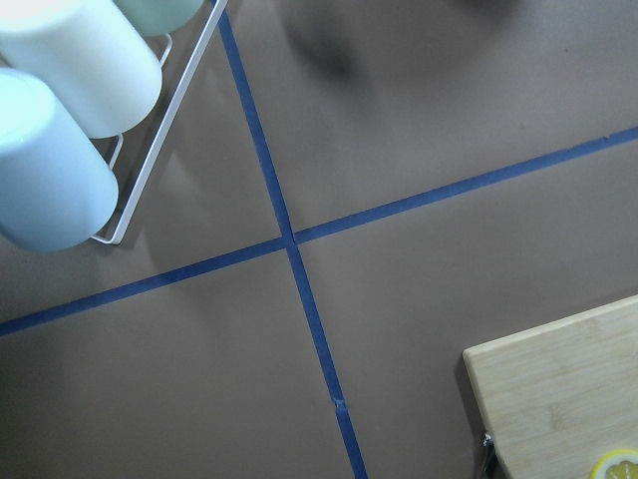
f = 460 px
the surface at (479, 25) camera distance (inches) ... 15.0
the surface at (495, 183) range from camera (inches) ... 14.8
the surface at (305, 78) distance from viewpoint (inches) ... 15.1
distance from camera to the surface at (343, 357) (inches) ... 14.6
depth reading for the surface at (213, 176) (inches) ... 14.9
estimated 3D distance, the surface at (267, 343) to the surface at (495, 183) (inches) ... 8.9
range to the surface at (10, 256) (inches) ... 14.9
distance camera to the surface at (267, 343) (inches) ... 14.6
